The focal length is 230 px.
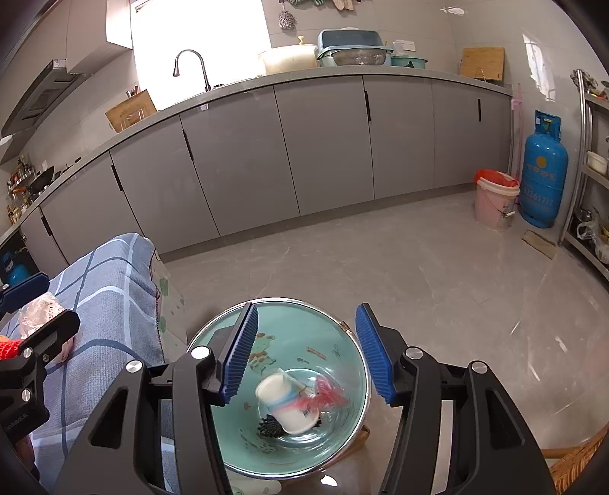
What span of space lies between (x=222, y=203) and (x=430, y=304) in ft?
3.25

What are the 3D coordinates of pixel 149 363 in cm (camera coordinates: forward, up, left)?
(20.5, -13.2, 18.1)

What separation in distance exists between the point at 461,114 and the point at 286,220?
3.955 feet

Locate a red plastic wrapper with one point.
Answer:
(327, 394)

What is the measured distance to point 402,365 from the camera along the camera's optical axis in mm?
68

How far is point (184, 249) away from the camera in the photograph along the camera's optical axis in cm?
118.1

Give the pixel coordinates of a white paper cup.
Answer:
[284, 400]

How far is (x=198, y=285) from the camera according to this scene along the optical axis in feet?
3.36

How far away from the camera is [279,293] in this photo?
2.949 feet

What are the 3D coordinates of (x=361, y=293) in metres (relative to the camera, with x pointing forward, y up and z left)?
(0.822, -0.155, -0.203)

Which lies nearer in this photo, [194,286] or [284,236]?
[194,286]

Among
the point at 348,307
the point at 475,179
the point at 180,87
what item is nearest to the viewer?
the point at 348,307

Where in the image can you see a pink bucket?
(495, 204)

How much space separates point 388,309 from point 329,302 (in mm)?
209

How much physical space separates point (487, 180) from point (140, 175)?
5.433 ft

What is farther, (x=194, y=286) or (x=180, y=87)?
(x=180, y=87)

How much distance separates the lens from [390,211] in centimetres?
122.5

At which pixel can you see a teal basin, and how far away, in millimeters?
[335, 335], 264 millimeters

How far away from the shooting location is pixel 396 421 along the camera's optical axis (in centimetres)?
42.8

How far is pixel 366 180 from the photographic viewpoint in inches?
44.65

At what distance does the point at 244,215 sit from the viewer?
1.13m
